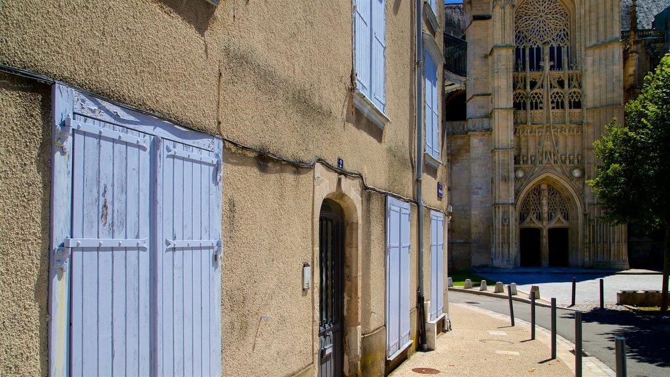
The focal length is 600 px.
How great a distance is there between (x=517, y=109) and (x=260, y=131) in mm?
32751

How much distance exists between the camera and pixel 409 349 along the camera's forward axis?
344 inches

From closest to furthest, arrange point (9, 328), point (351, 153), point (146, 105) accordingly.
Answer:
point (9, 328)
point (146, 105)
point (351, 153)

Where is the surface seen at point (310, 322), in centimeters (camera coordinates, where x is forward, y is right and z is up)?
(511, -21, -113)

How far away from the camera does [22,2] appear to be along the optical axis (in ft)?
7.34

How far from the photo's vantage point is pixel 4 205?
7.03ft

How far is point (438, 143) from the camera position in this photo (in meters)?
11.7

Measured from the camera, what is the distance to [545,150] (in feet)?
113

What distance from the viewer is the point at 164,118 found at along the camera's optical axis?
3064 millimetres

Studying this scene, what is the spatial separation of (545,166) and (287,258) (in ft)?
105

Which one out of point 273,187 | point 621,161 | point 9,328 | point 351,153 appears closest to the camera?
point 9,328

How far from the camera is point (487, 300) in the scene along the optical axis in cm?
1833

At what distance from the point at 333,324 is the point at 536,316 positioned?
949cm

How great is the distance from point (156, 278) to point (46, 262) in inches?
26.9

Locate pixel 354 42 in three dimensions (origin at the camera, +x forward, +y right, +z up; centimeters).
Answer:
(617, 20, 149)

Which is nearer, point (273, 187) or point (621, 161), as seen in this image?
point (273, 187)

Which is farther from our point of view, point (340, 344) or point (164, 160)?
point (340, 344)

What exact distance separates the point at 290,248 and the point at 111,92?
7.47 ft

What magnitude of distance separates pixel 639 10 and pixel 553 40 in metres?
16.3

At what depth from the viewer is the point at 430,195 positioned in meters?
10.9

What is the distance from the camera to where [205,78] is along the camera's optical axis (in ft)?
11.4

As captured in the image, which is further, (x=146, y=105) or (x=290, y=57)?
(x=290, y=57)

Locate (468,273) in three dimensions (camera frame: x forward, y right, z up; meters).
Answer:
(30.47, 6.73, -4.32)
